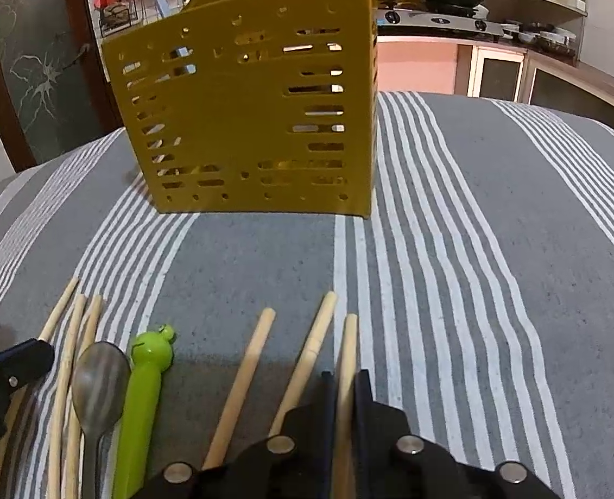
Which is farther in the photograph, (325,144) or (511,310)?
(325,144)

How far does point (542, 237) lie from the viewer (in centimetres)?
16.0

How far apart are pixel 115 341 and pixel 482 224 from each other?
0.208 m

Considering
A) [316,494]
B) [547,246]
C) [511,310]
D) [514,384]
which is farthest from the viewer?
[547,246]

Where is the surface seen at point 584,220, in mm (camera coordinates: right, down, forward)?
(183, -27, 167)

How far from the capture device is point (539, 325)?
0.393ft

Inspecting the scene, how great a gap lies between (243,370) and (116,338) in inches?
3.02

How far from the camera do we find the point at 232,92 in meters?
0.158

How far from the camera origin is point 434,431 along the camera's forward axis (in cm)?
9.8

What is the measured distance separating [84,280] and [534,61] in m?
1.628

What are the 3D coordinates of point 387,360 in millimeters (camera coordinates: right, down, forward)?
(31, 43, 121)

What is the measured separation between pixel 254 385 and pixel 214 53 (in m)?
0.156

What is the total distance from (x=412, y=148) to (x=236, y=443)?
23.2 centimetres

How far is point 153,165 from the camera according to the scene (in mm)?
200

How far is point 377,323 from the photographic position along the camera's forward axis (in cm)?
13.4

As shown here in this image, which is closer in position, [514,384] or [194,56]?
[514,384]

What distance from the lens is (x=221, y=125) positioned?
0.567ft

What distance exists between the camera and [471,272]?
0.485 ft

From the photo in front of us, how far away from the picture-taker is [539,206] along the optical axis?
0.592ft

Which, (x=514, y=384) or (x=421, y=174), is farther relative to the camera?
(x=421, y=174)

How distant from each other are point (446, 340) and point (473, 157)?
167 mm

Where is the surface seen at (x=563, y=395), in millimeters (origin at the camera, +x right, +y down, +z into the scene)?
(102, 56, 95)

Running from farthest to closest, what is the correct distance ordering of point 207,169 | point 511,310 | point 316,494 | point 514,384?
point 207,169
point 511,310
point 514,384
point 316,494
